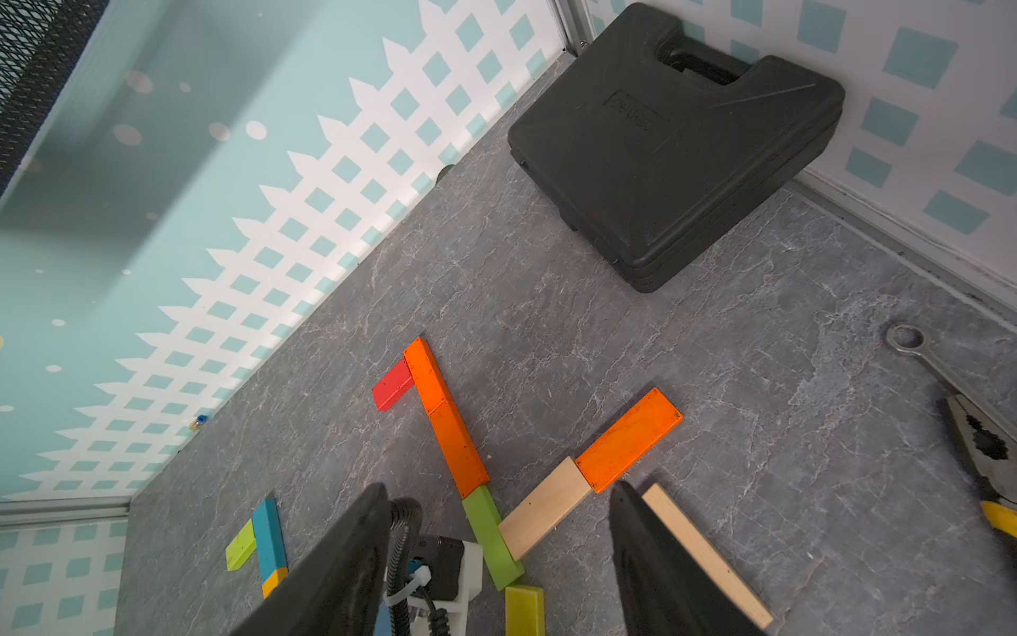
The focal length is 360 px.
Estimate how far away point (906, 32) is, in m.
0.203
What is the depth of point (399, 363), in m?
0.445
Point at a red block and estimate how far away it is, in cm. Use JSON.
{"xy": [394, 388], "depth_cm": 43.5}
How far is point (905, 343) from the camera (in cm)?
23.5
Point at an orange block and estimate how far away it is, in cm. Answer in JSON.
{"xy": [629, 439], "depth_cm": 28.7}
